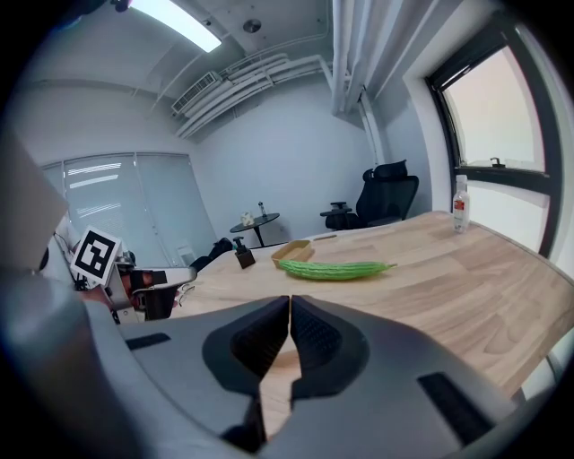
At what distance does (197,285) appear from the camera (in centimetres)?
52.1

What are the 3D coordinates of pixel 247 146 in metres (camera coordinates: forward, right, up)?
(2.037, -0.700, 1.403)

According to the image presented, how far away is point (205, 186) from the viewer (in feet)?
7.683

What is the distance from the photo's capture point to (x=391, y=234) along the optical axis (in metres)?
0.476

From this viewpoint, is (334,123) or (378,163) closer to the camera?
(378,163)

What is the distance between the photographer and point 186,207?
2020mm

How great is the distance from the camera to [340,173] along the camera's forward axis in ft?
6.103

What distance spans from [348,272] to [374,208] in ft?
3.318

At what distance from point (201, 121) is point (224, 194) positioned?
1417 millimetres

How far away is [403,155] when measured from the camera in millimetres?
1110

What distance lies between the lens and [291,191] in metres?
2.109

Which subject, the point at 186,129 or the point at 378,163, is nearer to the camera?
the point at 378,163

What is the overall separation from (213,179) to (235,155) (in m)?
0.638

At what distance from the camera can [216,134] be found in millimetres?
2081

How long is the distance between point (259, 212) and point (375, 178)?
70.49 inches

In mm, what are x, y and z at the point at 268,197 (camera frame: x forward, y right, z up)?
(2210, -346, 529)

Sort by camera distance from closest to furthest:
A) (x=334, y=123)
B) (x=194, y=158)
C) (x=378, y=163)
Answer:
1. (x=378, y=163)
2. (x=334, y=123)
3. (x=194, y=158)

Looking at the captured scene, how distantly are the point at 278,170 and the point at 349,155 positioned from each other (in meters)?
1.105

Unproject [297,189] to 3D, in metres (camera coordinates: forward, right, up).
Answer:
(2.084, 0.125, 0.627)

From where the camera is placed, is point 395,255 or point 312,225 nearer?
point 395,255

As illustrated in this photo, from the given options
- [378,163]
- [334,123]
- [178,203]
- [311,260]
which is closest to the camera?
[311,260]

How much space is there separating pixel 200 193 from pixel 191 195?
265mm

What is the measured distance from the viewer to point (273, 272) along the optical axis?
1.576 ft
